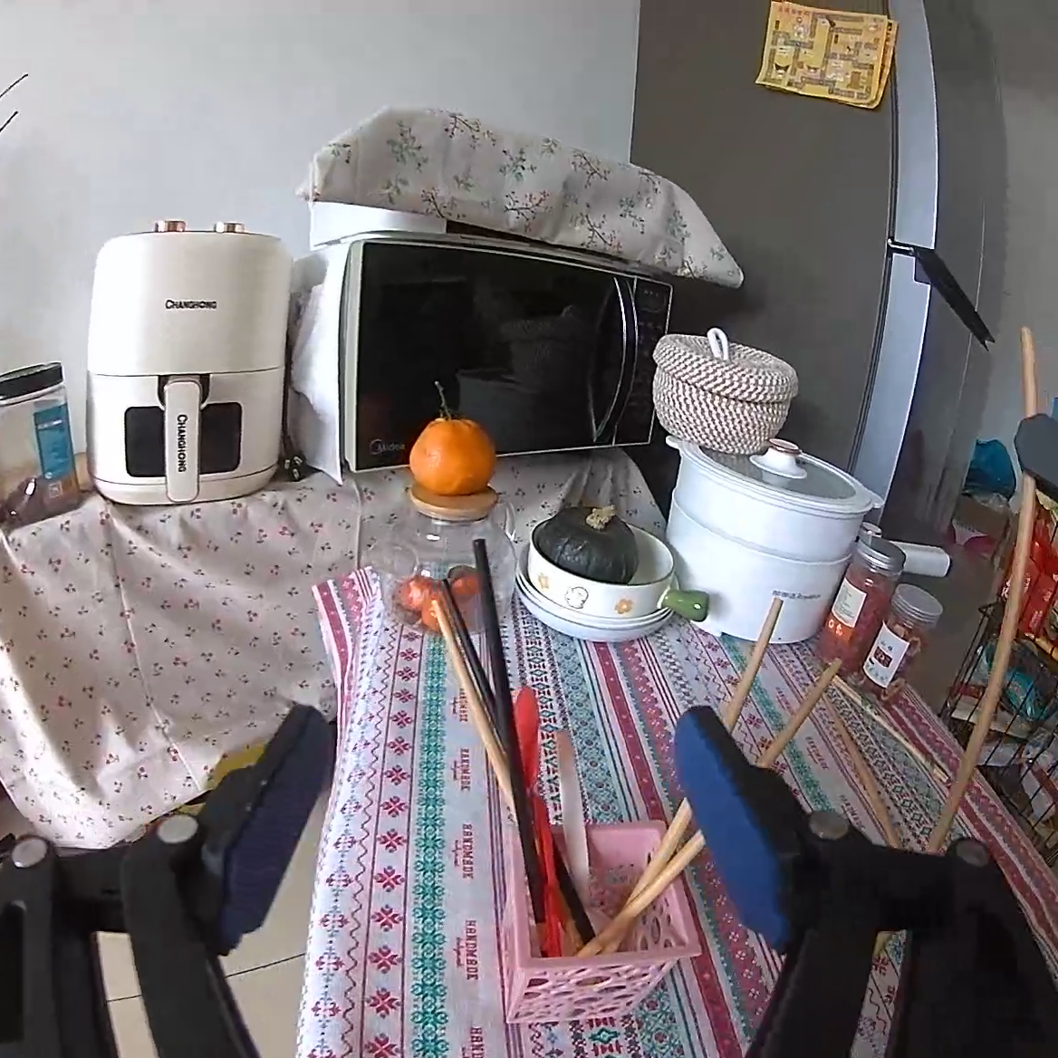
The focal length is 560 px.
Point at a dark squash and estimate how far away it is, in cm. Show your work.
Pixel: (587, 542)
Edges: (534, 545), (636, 545)
Span in pixels = 636 - 534 = 102 px
Physical span ~ 10.0 cm
Distance from the camera = focal length * physical span / span in pixels = 560 * 10.0 / 102 = 54.9 cm
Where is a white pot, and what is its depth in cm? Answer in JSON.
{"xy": [733, 570], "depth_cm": 53.1}
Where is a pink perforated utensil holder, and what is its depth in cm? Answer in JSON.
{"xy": [542, 987], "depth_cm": 19.3}
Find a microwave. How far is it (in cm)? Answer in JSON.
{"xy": [532, 341], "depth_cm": 61.3}
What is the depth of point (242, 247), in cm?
44.5
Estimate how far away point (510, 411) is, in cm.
64.7
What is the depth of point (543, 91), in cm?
72.7
